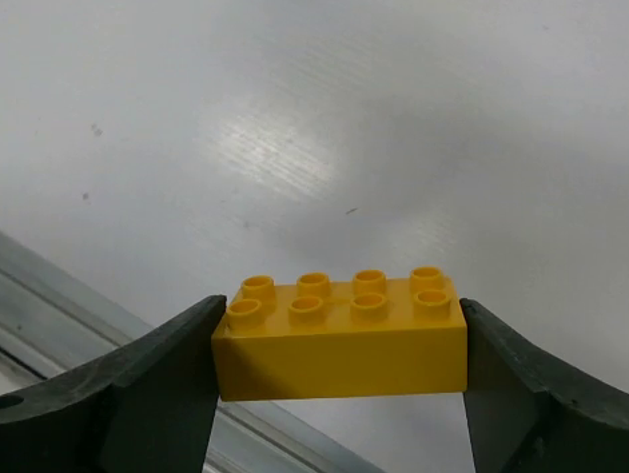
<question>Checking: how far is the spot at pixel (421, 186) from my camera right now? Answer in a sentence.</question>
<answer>The depth is 26.7 centimeters.</answer>
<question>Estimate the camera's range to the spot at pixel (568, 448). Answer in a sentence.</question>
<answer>The camera is 6.5 centimeters from the spot at pixel (568, 448).</answer>
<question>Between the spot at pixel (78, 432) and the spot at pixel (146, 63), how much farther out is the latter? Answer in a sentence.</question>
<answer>The spot at pixel (146, 63) is 24.5 centimeters farther back.</answer>
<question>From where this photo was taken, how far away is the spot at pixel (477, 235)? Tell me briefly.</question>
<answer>25.7 centimeters, roughly.</answer>
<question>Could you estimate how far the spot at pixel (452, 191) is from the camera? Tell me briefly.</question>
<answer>26.3 centimeters.</answer>
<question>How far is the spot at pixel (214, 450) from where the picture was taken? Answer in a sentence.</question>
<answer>It's 29.5 centimeters away.</answer>
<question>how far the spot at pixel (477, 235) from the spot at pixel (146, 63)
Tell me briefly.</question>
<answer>About 21.6 centimeters apart.</answer>
